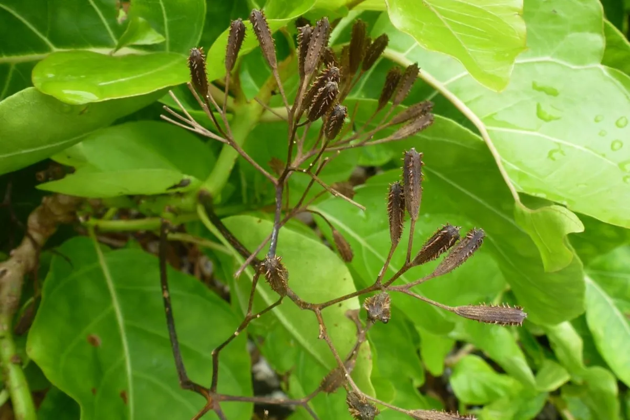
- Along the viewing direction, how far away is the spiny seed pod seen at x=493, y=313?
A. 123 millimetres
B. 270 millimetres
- A. 123 millimetres
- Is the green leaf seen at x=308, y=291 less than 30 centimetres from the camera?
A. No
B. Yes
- B. Yes
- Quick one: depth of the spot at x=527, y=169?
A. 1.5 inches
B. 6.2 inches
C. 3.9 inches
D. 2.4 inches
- B. 6.2 inches
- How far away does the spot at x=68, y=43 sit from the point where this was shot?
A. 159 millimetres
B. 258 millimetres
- A. 159 millimetres
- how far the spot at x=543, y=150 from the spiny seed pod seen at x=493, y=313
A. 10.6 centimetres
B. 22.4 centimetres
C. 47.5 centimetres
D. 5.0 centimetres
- D. 5.0 centimetres
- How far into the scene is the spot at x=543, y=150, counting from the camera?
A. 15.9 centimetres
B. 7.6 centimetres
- A. 15.9 centimetres
